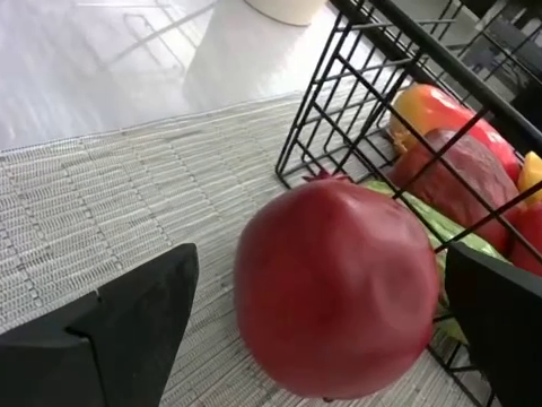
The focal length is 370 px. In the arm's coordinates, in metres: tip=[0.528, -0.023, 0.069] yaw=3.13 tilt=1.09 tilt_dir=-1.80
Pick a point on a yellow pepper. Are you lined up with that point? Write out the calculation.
Yellow pepper: pixel (535, 170)
Where the gripper would land if lowered straight down: (329, 265)
Gap right in the image ≈ 0.155 m
Gap up in the image ≈ 0.105 m
Image right, in the arm's axes = (cos(yaw), sin(yaw)) = (cos(3.13), sin(3.13)) = (-1.000, 0.012)
Image up, in the arm's axes = (-sin(yaw), cos(yaw)) = (-0.012, -1.000)
Move = gap right × image right + gap up × image up = 0.155 × (-1.000, 0.012) + 0.105 × (-0.012, -1.000) = (-0.156, -0.103) m
New position = tip + move = (0.528, -0.023) + (-0.156, -0.103) = (0.372, -0.126) m
Length of the move = √((-0.156)² + (-0.103)²) = 0.187 m
Lined up (within 0.02 m)? 0.187 ≥ 0.02, so no
